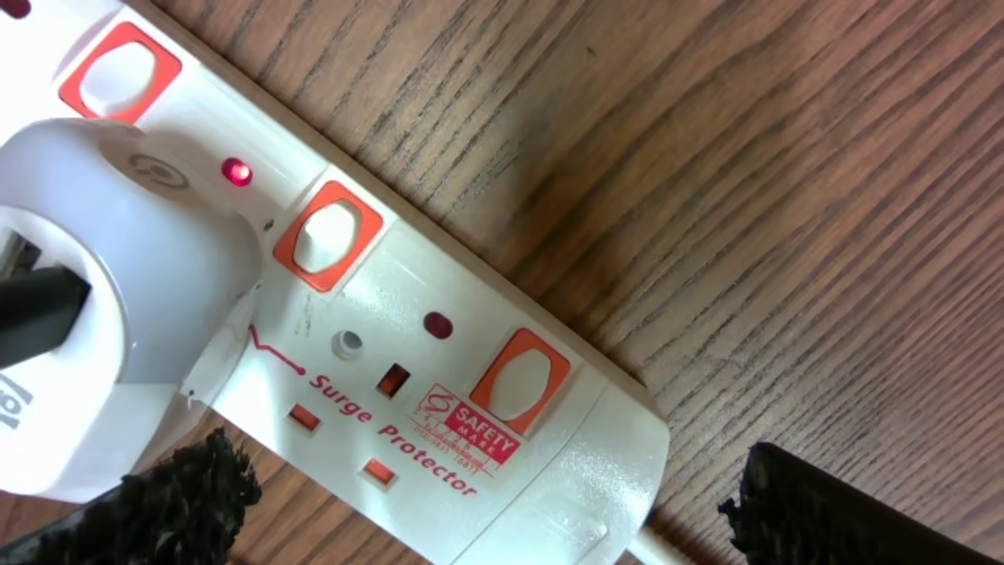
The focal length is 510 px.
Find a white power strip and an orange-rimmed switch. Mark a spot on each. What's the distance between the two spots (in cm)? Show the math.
White power strip: pixel (413, 383), depth ≈ 11.7 cm
Orange-rimmed switch: pixel (524, 377), depth ≈ 11.8 cm
Difference across the image ≈ 2.6 cm
Depth difference = 11.8 - 11.7 = 0.1 cm
Total distance = √(difference across the image² + depth difference²) = √(2.6² + 0.1²) = 2.6 cm
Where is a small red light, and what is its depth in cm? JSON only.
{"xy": [236, 170], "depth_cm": 11.0}
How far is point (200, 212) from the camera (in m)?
0.087
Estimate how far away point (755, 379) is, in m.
0.138
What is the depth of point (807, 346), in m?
0.135
